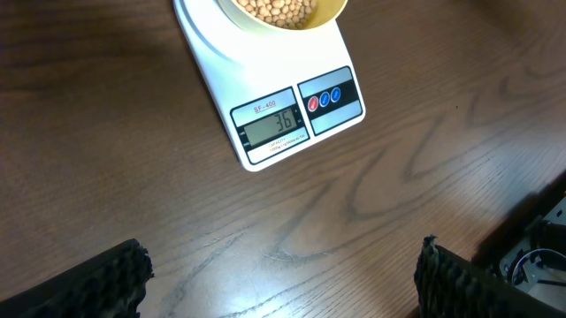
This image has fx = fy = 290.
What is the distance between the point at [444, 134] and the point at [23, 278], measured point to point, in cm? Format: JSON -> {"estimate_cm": 46}
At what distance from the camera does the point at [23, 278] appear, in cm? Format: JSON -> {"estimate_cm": 21}
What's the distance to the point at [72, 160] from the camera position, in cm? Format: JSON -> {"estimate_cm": 23}
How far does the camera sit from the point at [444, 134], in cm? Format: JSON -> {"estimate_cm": 39}
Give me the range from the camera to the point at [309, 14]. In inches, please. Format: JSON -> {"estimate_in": 10}
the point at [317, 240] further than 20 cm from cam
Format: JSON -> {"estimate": true}
